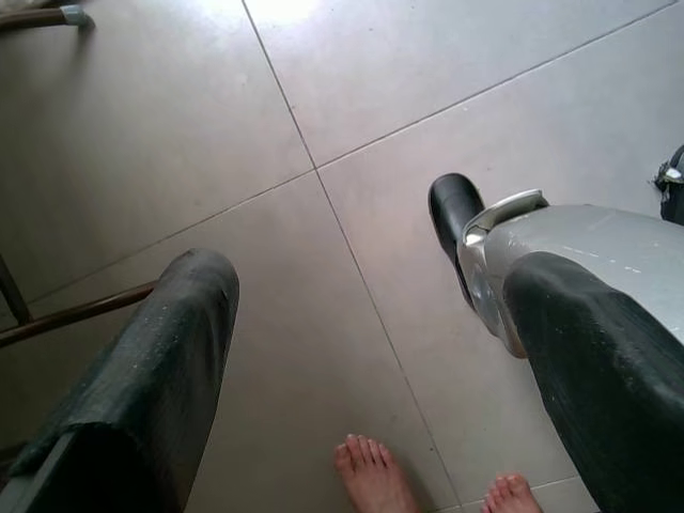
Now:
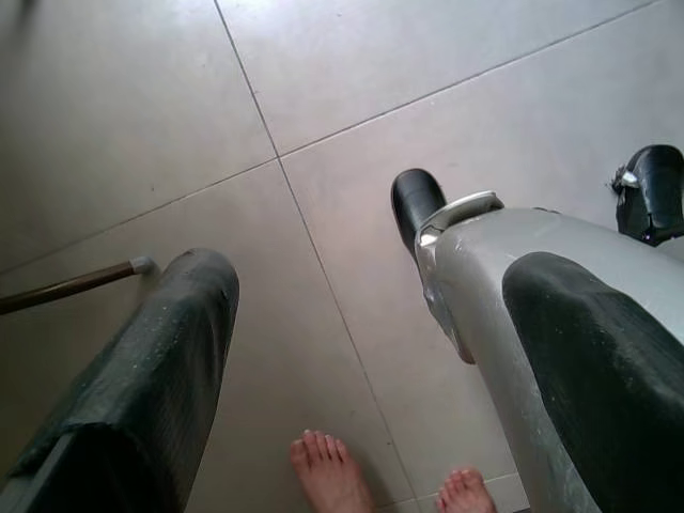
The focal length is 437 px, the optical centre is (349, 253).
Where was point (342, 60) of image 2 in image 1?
[375, 72]
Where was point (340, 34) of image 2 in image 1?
[372, 47]
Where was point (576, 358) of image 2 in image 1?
on the gripper
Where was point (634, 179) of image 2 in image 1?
[678, 174]
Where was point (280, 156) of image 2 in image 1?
[317, 167]
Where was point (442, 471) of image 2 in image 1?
[488, 478]
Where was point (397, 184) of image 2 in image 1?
[434, 189]
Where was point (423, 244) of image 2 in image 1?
[469, 243]
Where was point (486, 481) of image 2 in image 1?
[534, 488]
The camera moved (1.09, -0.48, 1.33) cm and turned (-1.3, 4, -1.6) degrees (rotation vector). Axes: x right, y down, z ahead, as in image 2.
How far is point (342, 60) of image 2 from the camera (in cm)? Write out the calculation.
Match in image 1: (375, 72)
Lens distortion: small
Corrected for the turn = (375, 72) rotated by (1.3, -4, 1.6) degrees = (350, 61)
Parallax in x = 350 - 342 = 8 px, too small to triangulate
Estimated depth: about 59.7 cm
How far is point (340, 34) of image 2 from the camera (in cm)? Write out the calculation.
Match in image 1: (372, 47)
Lens distortion: small
Corrected for the turn = (372, 47) rotated by (1.3, -4, 1.6) degrees = (347, 35)
Parallax in x = 347 - 340 = 7 px, too small to triangulate
Estimated depth: about 59.1 cm
